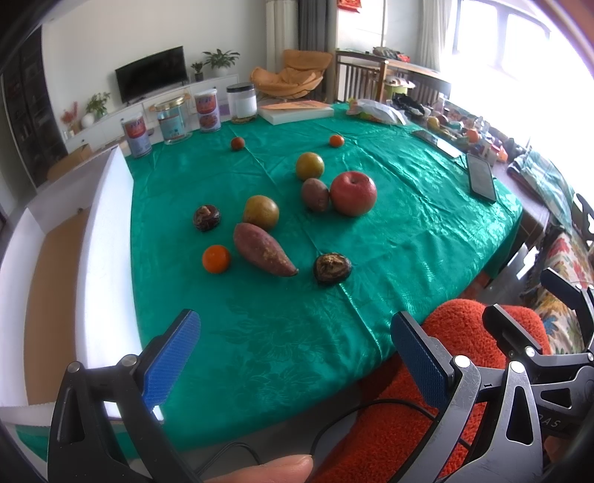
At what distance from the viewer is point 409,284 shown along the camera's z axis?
0.257 metres

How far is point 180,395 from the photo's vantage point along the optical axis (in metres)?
0.172

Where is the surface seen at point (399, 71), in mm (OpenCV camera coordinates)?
(1385, -2301, 2125)

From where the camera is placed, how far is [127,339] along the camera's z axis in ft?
0.582

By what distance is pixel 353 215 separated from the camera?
1.054ft

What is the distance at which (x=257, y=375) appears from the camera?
0.632ft

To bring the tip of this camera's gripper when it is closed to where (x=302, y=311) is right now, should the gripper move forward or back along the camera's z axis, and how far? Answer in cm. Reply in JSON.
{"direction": "forward", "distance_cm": 10.7}

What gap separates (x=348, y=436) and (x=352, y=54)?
2.705 m

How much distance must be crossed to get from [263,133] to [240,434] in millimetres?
604

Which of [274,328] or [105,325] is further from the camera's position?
[274,328]

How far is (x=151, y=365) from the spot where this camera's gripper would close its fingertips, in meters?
0.086

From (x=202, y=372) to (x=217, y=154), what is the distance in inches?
17.23

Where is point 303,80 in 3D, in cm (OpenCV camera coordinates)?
(7.8, -144.3, 161.7)

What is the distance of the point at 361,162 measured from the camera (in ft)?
1.446

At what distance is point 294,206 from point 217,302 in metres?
0.184

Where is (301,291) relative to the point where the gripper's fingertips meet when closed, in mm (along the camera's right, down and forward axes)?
(8, 16, 122)

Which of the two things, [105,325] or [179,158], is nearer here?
[105,325]

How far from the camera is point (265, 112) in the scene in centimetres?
59.6

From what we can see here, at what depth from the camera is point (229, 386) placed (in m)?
0.184

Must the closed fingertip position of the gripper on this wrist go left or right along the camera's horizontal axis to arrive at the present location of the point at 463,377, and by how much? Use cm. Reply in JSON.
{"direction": "right", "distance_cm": 6.0}

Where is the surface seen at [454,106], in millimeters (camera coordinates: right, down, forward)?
(1095, -954, 1056)

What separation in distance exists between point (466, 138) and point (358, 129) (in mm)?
515

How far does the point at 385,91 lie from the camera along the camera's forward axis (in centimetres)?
166.6

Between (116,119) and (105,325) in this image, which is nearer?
(105,325)

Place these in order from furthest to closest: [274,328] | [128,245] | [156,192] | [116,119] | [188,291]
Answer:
[116,119], [156,192], [128,245], [188,291], [274,328]

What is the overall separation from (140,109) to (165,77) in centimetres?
48.8

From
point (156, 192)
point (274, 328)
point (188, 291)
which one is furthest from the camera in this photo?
point (156, 192)
